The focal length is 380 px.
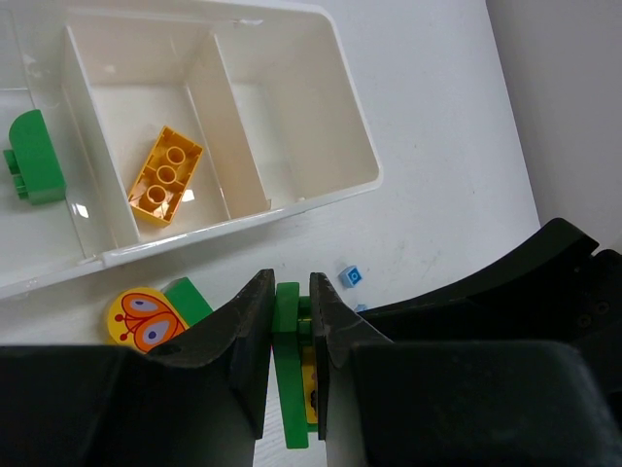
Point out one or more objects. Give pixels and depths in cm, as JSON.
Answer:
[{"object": "butterfly disc", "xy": [141, 319], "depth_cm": 23.3}, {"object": "green brick", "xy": [289, 389], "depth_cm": 12.5}, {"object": "green block", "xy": [190, 297], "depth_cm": 25.3}, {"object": "orange brick", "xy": [165, 175], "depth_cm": 26.5}]

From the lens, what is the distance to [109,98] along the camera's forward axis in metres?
0.268

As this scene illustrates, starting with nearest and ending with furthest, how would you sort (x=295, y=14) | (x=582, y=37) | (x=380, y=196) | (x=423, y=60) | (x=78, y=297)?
(x=78, y=297)
(x=295, y=14)
(x=380, y=196)
(x=423, y=60)
(x=582, y=37)

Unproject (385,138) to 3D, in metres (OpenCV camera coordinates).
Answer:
(0.084, -0.116, 0.440)

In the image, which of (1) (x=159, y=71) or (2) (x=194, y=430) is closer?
(2) (x=194, y=430)

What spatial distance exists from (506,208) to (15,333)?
59.8 centimetres

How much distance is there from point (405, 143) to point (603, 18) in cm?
40.0

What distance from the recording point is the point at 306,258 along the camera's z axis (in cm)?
34.9

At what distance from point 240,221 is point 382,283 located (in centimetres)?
22.5

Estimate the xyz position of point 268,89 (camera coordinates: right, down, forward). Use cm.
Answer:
(-4.1, -13.6, 34.7)

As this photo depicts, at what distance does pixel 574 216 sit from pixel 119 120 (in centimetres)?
67.6

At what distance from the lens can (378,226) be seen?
40.9 centimetres

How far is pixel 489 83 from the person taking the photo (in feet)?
2.008

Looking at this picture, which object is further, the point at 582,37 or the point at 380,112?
the point at 582,37

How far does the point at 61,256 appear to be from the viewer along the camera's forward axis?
239mm

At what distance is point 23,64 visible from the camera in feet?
0.730

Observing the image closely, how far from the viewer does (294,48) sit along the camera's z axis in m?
0.300

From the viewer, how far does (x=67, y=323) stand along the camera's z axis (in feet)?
0.777
